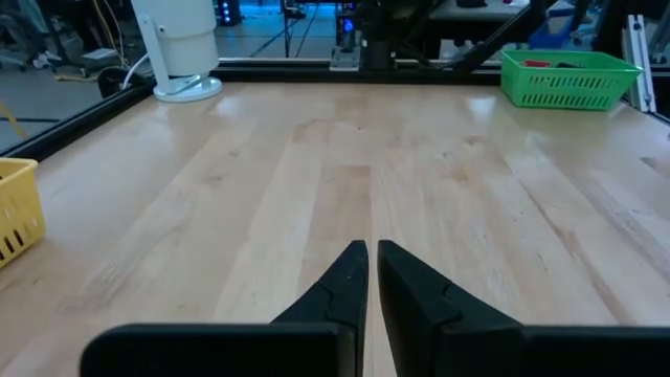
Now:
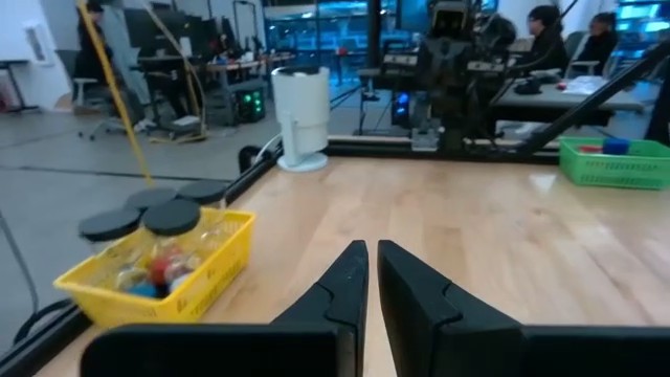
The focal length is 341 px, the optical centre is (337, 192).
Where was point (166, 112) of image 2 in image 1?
[74, 44]
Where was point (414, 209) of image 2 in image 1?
[316, 144]
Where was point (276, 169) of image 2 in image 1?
[152, 99]
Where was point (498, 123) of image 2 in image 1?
[442, 43]
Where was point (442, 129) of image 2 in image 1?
[365, 43]
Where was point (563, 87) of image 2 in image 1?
[509, 0]
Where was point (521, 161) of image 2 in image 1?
[457, 82]
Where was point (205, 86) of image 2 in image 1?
[119, 11]
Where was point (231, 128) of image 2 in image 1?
hidden
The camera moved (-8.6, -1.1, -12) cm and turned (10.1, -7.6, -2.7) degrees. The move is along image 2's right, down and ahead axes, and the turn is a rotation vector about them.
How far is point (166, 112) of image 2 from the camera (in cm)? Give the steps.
In image 1: (74, 44)
Lens distortion: small
Without the rotation = (74, 44) rotated by (-10.1, 7.6, 2.7) degrees = (157, 111)
Shift in x = 157 - 166 = -9 px, too small to triangulate
Depth ≈ 415.0 cm
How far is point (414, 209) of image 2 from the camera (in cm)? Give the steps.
In image 1: (316, 144)
Lens distortion: small
Without the rotation = (316, 144) rotated by (-10.1, 7.6, 2.7) degrees = (362, 205)
Shift in x = 362 - 414 = -52 px
Pixels from centre = 362 - 337 = 25 px
Depth = (focal length * move right - pixels from centre * move ahead) / shift = (341 * (-8.6) - 25 * (-12)) / (-52) = (-2932.6 - (-300)) / (-52) = -2632.6 / (-52) = 50.6 cm
